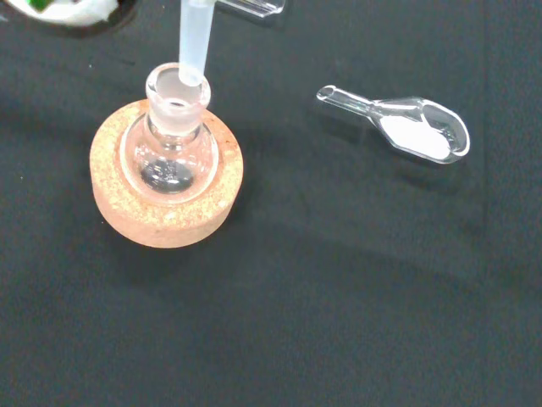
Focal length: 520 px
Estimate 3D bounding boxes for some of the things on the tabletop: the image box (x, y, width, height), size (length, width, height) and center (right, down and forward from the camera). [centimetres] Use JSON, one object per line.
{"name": "clear glass piece", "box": [119, 63, 99, 141], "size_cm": [4.8, 3.3, 9.3], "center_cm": [-5.0, -2.3, 25.5]}
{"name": "clear glass piece", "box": [317, 86, 153, 78], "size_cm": [10.6, 3.1, 2.5], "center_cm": [8.3, -5.5, 34.7]}

